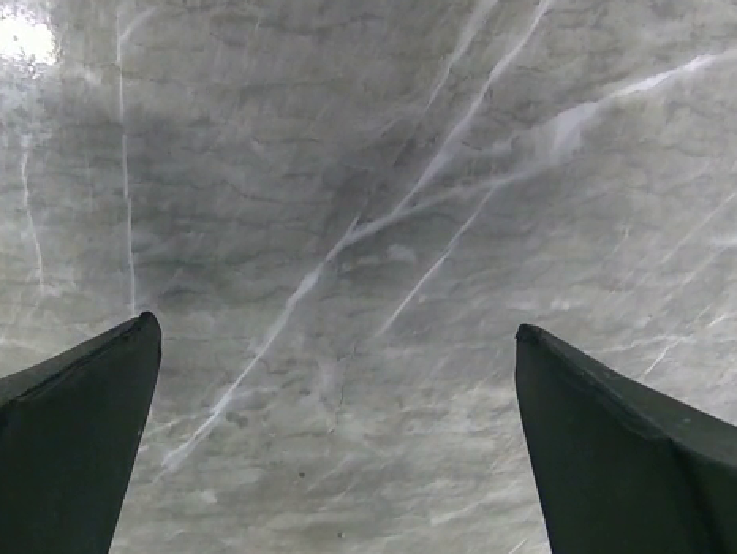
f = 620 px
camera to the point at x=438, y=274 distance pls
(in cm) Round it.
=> 18cm
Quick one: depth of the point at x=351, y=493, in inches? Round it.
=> 9in
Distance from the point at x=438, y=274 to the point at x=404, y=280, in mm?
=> 11mm
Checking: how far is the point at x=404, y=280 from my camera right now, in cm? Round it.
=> 18cm
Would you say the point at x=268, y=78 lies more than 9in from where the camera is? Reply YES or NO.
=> NO
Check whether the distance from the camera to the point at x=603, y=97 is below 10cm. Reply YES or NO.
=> NO
